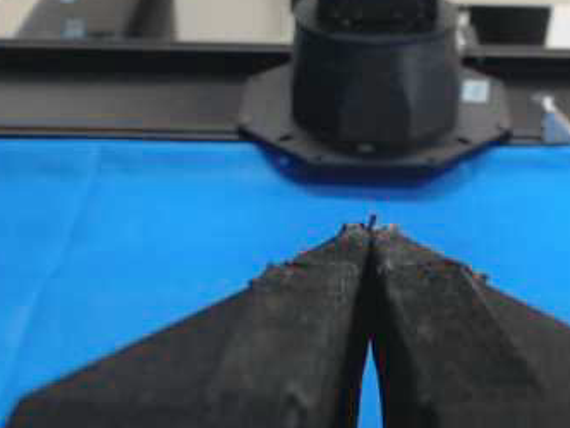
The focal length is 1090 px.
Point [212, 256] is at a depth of 70.9 centimetres.
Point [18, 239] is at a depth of 73.4 centimetres.
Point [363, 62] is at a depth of 78.4 centimetres.
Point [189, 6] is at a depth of 157.2 centimetres.
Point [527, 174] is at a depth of 78.8 centimetres.
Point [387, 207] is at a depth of 75.5 centimetres.
